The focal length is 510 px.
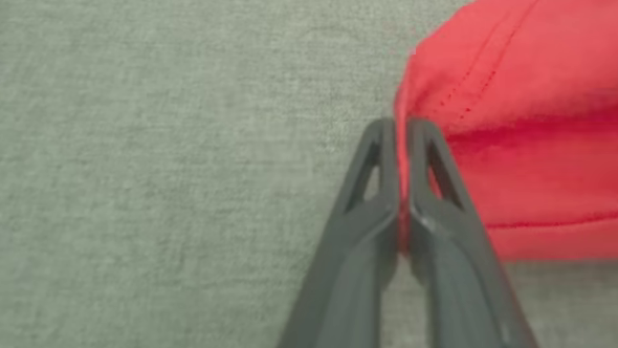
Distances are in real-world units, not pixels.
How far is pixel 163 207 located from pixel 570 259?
0.115m

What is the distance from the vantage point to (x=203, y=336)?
134mm

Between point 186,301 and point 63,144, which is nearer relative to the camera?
point 186,301

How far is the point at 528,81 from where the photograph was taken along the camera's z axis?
14.4 cm

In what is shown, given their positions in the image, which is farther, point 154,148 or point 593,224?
point 154,148

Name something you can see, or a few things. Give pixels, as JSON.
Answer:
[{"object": "red hem", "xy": [402, 137]}]

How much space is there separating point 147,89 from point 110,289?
0.067m

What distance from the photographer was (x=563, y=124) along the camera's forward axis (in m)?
0.150

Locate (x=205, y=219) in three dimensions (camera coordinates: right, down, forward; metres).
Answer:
(-0.028, 0.012, 0.149)

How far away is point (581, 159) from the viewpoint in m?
0.147

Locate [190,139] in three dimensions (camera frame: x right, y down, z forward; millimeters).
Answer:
(-36, -11, 163)

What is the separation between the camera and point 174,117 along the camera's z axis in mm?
168

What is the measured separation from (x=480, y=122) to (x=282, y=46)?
8.0 cm

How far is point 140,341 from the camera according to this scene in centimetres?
13.3

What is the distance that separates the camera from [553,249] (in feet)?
0.439

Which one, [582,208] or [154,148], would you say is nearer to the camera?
[582,208]

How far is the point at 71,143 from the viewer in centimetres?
16.2

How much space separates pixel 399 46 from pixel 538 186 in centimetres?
7.7
